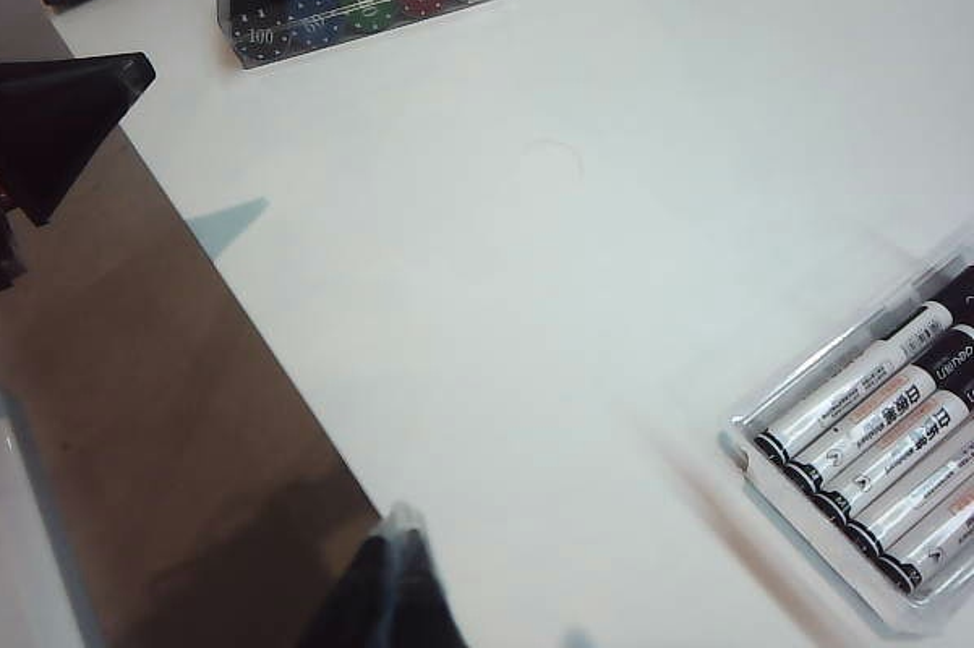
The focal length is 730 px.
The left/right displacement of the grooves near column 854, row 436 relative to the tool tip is 17.1 cm right.
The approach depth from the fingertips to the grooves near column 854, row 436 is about 16.9 cm.
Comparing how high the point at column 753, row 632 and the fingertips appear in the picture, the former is lower.
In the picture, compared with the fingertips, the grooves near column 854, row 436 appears higher.
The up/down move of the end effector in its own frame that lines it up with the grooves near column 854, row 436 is 14.7 cm down.
